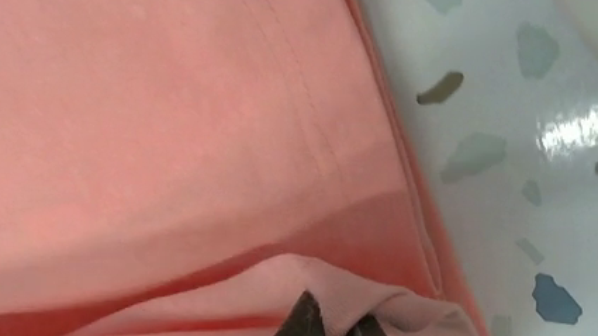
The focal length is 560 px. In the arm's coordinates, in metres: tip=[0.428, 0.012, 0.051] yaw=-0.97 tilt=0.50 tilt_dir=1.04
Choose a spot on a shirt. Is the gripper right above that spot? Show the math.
Shirt: at (116, 145)
Where the gripper would land: (354, 260)
Gap right in the image ≈ -0.079 m
Gap up in the image ≈ 0.031 m
Image right, in the arm's axes = (cos(yaw), sin(yaw)) = (cos(-0.97), sin(-0.97)) = (0.565, -0.825)
Image up, in the arm's axes = (-sin(yaw), cos(yaw)) = (0.825, 0.565)
Move = gap right × image right + gap up × image up = -0.079 × (0.565, -0.825) + 0.031 × (0.825, 0.565) = (-0.019, 0.083) m
New position = tip + move = (0.428, 0.012) + (-0.019, 0.083) = (0.409, 0.095) m
Distance to move = √((-0.019)² + 0.083²) = 0.085 m
Lined up (within 0.02 m)? 0.085 ≥ 0.02, so no
